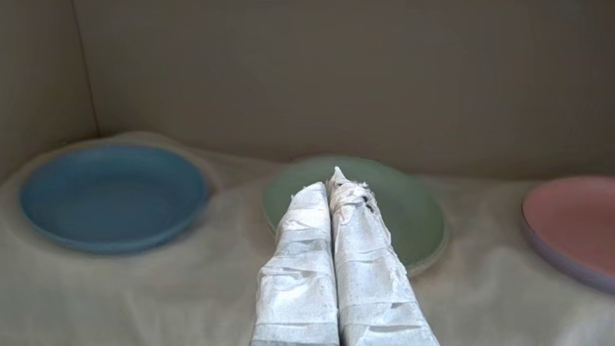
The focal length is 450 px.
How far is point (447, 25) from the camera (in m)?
0.546
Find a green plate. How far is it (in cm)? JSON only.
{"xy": [410, 208], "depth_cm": 50.3}
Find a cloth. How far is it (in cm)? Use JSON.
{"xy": [104, 337], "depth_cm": 41.6}
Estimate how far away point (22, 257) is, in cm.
41.8
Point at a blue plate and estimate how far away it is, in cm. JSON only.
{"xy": [113, 197], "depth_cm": 50.6}
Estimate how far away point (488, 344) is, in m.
0.375
